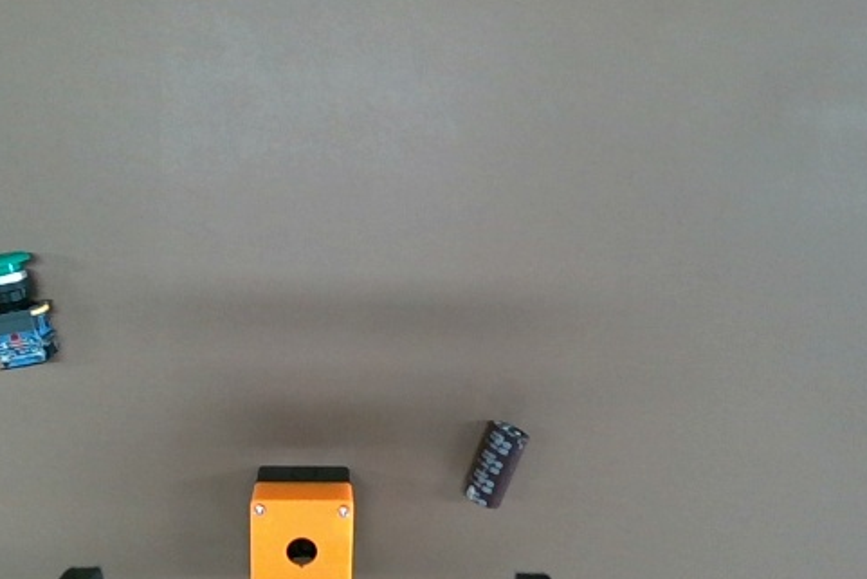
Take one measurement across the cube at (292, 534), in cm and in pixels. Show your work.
Actual span ≈ 7.4 cm
Edge pixels: (249, 534), (354, 534)
Span in pixels = 354 - 249 = 105 px
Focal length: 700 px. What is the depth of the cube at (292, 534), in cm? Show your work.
Distance = focal length × actual span / span in pixels = 700 × 7.4 / 105 = 49.3 cm
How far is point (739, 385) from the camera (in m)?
0.554
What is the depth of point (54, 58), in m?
0.473
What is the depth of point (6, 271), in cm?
47.1
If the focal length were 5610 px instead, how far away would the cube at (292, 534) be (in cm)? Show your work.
Distance = focal length × actual span / span in pixels = 5610 × 7.4 / 105 = 395.4 cm
